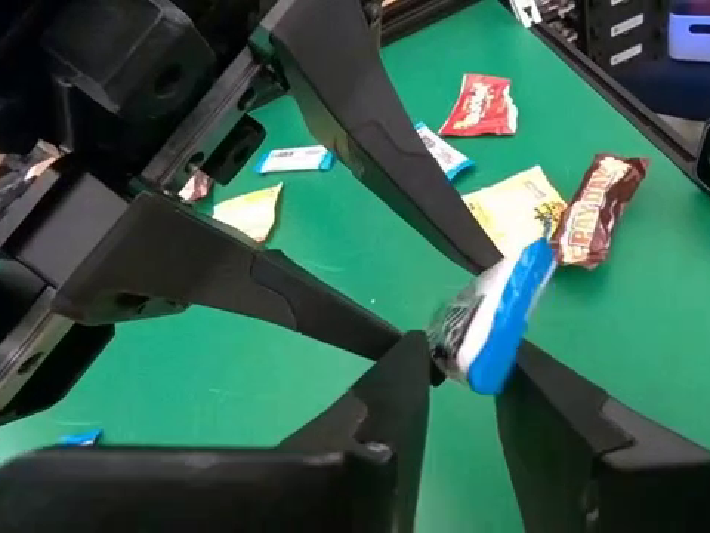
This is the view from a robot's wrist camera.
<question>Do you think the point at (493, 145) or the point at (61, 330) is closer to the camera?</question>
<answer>The point at (61, 330).</answer>
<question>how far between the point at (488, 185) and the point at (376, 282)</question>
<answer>11.9 centimetres.</answer>
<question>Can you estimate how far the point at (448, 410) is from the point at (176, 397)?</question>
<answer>21.4 centimetres.</answer>
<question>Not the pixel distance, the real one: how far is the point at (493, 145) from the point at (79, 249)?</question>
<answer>36.4 centimetres.</answer>
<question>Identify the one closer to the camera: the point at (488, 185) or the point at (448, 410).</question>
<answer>The point at (448, 410).</answer>
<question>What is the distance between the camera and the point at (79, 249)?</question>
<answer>10.1 centimetres.</answer>
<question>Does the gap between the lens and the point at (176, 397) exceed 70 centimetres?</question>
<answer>No.</answer>
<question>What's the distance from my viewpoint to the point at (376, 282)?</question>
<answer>36.3 centimetres.</answer>
